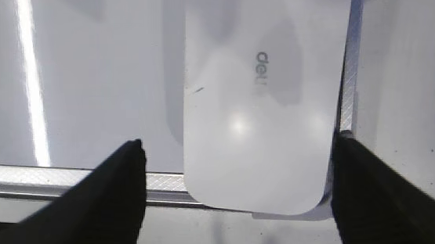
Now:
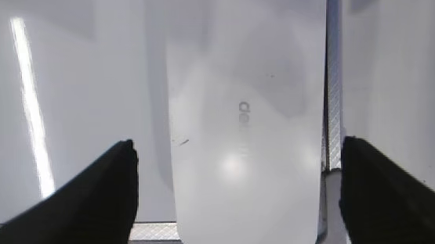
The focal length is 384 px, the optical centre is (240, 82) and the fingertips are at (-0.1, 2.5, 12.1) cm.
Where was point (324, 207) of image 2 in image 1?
[331, 169]
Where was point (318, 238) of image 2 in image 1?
[323, 197]
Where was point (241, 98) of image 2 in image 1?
[260, 50]
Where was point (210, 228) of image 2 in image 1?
[217, 180]
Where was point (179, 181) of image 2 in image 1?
[190, 130]
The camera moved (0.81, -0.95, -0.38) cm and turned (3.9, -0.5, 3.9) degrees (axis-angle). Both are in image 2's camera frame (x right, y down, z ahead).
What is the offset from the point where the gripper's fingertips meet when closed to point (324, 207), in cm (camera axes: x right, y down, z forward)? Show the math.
In image 1: (331, 169)
Lens distortion: small
With the camera's turn undone = (331, 169) rotated by (-3.9, 0.5, -3.9) degrees = (343, 190)
Shift in x = 343 - 324 = 19 px
Pixels from centre = 343 - 240 = 103 px
Depth = (focal length * move right - pixels from centre * move ahead) / shift = (384 * 0.81 - 103 * (-0.38)) / 19 = (311.04 - (-39.14)) / 19 = 350.18 / 19 = 18.4 cm
Right of the camera = (x - centre x) * depth / focal length = (324 - 240) * 18.4 / 384 = 4.0 cm
Down from the camera = (y - centre y) * depth / focal length = (207 - 82) * 18.4 / 384 = 6.0 cm
Offset = (right, down, depth) - fingertips = (4.0, 6.0, 18.4) - (-0.1, 2.5, 12.1) = (4.1, 3.5, 6.3) cm
Between the fingers? no
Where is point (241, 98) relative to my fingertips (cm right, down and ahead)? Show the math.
In image 1: (260, 50)
Lens distortion: small
With the camera's turn undone = (260, 50) rotated by (-3.9, 0.5, -3.9) degrees = (262, 75)
Shift in y = 75 - 98 = -23 px
Pixels from centre = 75 - 82 = -7 px
Depth = (focal length * move down - pixels from centre * move ahead) / shift = (384 * (-0.95) - (-7) * (-0.38)) / (-23) = (-364.8 - 2.66) / (-23) = -367.46 / (-23) = 16.0 cm
Right of the camera = (x - centre x) * depth / focal length = (241 - 240) * 16.0 / 384 = 0.0 cm
Down from the camera = (y - centre y) * depth / focal length = (98 - 82) * 16.0 / 384 = 0.7 cm
Offset = (right, down, depth) - fingertips = (0.0, 0.7, 16.0) - (-0.1, 2.5, 12.1) = (0.1, -1.8, 3.9) cm
Between the fingers? no
